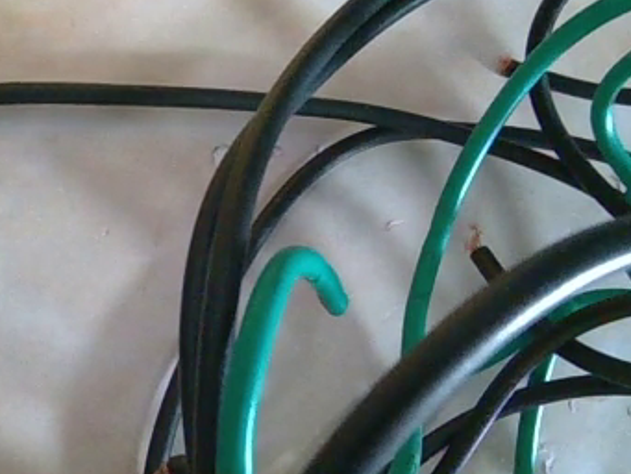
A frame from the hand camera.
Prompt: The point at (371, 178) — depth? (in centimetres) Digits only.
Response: 12.7

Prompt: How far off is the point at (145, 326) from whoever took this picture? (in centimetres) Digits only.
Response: 10.3

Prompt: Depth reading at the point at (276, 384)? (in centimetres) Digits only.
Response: 10.9

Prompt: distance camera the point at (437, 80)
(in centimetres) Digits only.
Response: 13.9

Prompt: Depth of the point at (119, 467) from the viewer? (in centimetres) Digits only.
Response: 9.6

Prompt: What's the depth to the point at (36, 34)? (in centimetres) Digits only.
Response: 11.0

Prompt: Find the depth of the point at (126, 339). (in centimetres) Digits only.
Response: 10.2

